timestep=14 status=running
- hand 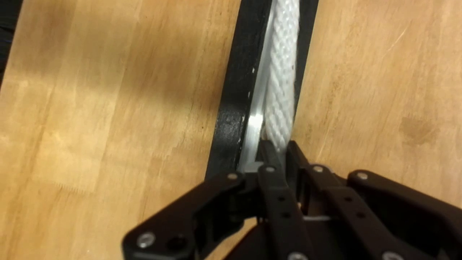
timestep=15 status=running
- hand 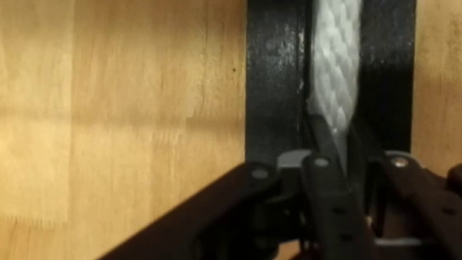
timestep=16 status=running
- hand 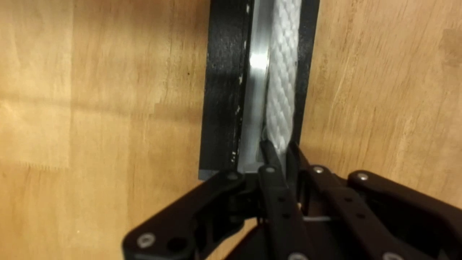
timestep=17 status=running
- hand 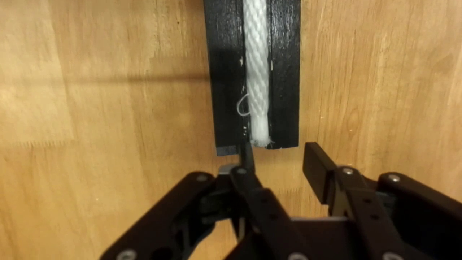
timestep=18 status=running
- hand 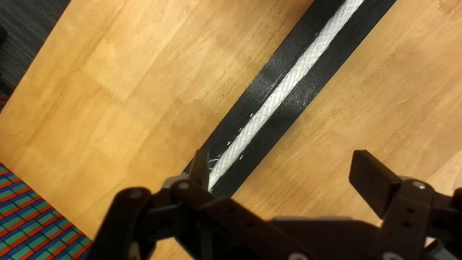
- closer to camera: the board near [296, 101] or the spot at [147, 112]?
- The board near [296, 101].
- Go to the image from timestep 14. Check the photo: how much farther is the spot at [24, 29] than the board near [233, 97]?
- About 8.0 centimetres.
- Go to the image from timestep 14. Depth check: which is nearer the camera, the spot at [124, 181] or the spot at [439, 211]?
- The spot at [439, 211].
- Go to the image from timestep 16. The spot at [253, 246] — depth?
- About 8.3 centimetres.
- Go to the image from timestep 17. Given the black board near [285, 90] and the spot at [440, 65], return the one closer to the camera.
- The black board near [285, 90].
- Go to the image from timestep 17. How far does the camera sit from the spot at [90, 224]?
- About 28.0 centimetres.
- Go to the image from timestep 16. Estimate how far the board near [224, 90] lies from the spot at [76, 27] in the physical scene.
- About 15.3 centimetres.
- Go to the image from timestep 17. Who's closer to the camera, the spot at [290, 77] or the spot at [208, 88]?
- The spot at [290, 77].
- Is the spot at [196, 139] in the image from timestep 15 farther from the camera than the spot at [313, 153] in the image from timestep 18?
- No.
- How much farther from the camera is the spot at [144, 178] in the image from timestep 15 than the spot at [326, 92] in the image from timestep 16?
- 3.9 centimetres.
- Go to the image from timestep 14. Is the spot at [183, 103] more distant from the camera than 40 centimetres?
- No.
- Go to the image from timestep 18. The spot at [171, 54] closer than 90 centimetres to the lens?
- Yes.
